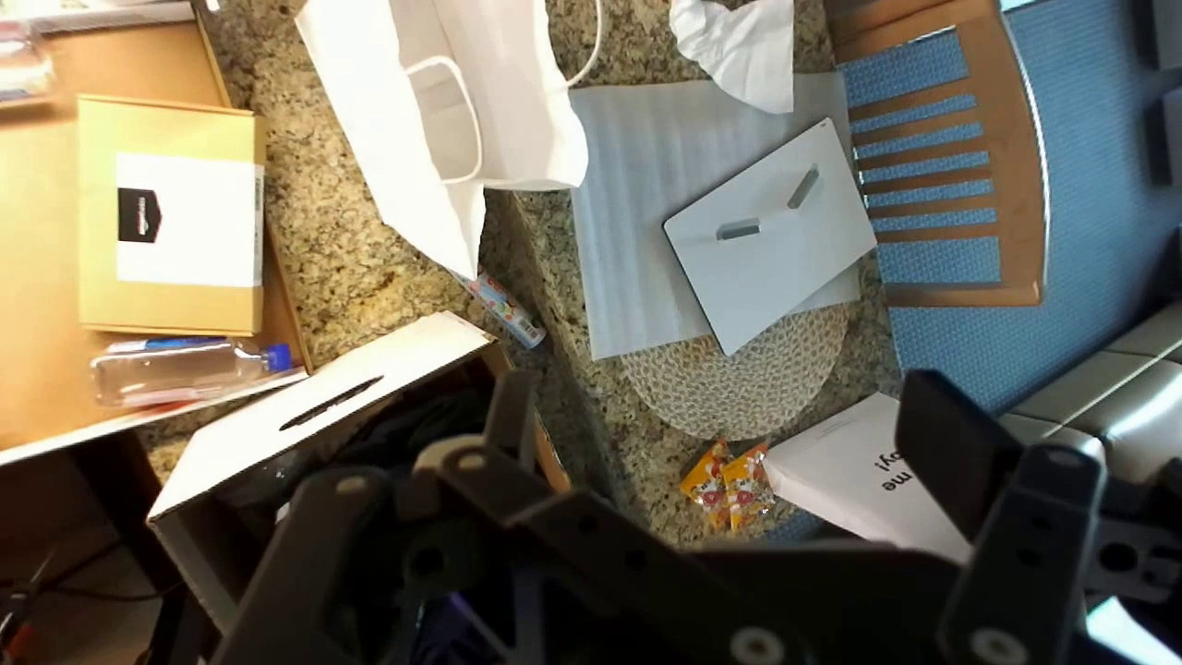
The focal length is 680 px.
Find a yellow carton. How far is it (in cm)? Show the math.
Pixel: (171, 138)
Endpoints: (169, 335), (171, 103)
Apparent size = √((171 - 169)² + (335 - 103)²) = 232 px
Actual size ≈ 23.6 cm
Distance from the camera = focal length × actual size / apparent size = 680 × 23.6 / 232 = 69.2 cm
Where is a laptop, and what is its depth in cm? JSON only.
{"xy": [772, 235], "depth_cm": 89.6}
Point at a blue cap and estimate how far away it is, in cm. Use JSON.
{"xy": [279, 358], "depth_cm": 75.1}
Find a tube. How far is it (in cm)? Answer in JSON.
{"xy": [504, 310], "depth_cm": 86.9}
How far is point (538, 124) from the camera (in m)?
0.552
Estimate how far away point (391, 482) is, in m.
0.113
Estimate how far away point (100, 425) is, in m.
0.701
